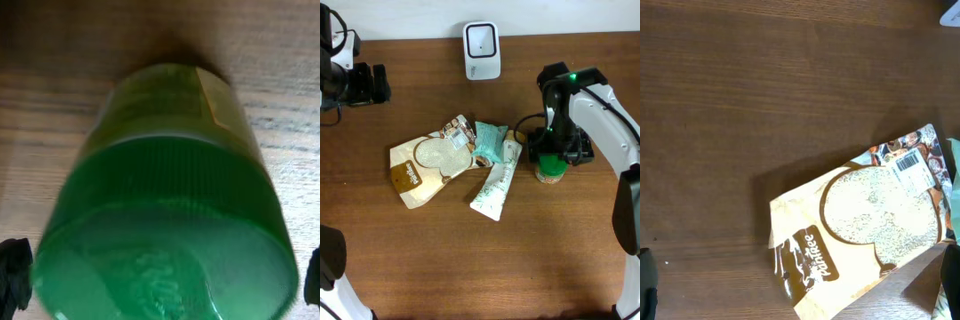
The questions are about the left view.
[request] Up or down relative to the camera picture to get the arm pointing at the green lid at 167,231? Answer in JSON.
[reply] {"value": "up"}
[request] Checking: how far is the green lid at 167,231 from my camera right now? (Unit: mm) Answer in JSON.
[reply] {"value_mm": 65}
